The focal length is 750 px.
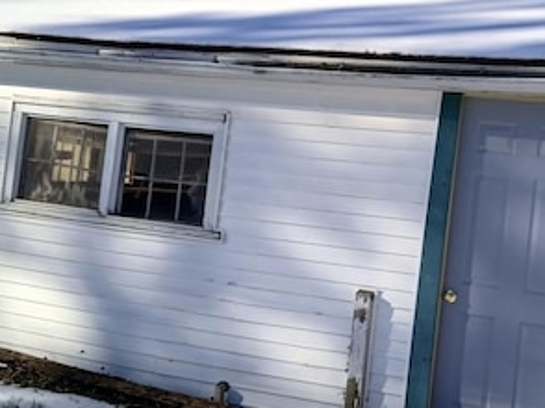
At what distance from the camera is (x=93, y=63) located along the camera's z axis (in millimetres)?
6106

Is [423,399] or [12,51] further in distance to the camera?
[12,51]

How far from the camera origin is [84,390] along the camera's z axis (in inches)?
238

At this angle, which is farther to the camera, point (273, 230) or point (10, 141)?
point (10, 141)

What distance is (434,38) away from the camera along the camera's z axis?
18.3ft

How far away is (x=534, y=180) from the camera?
16.3 feet

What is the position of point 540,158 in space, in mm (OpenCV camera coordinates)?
(1833, -308, 4953)

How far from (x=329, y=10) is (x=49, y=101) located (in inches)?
98.2

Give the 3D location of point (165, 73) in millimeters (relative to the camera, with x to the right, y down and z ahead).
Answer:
(-815, -1021, 5945)

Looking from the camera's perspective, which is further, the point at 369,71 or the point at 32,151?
the point at 32,151

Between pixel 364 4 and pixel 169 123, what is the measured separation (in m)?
2.21

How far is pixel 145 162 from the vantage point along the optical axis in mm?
6124

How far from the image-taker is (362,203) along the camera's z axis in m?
5.33

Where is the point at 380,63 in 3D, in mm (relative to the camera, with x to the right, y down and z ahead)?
(751, -972, 5112)

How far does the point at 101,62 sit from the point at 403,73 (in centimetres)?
244

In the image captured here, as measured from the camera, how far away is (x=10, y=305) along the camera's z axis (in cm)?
656

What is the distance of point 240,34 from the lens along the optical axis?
6.05 meters

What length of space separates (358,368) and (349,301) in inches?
18.1

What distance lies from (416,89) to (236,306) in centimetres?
207

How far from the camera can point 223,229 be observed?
5.74 metres

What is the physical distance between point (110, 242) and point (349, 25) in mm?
2580
